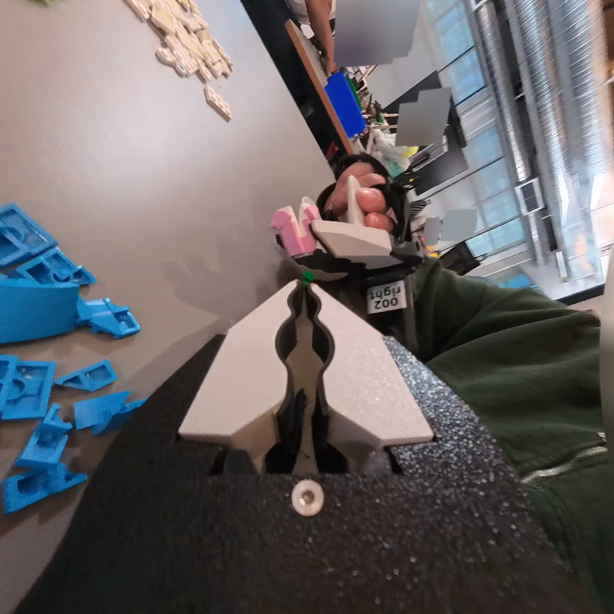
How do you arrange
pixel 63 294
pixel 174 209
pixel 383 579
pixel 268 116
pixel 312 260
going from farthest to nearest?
pixel 268 116
pixel 312 260
pixel 174 209
pixel 63 294
pixel 383 579

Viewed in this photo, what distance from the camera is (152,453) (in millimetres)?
59

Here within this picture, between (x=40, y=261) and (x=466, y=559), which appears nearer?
(x=466, y=559)

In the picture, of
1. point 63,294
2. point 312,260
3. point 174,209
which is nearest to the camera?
point 63,294

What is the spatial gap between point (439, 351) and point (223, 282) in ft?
1.17

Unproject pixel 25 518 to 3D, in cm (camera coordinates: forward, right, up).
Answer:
(6.6, -7.2, -5.4)

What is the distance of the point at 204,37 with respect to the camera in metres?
0.26

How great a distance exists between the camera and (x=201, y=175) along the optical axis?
0.18 m

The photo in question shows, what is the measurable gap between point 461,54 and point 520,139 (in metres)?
1.82

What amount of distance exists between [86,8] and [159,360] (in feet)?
0.67

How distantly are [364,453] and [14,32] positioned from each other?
0.683 ft

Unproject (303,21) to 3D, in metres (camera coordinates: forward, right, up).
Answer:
(1.531, -0.021, 1.599)

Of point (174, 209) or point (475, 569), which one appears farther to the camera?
point (174, 209)

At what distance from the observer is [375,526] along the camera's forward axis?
1.80 inches

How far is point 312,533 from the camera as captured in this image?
0.04 metres

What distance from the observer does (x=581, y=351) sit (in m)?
0.30

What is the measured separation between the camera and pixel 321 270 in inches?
7.56

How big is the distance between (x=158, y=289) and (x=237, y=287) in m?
0.05

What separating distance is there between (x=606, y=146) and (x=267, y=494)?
544.7 cm

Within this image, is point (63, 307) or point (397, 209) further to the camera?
point (397, 209)

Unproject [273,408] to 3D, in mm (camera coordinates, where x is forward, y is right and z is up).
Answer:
(69, -9, -26)

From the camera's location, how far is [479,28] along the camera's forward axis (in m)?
4.41

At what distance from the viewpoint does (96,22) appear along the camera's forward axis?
0.15 meters
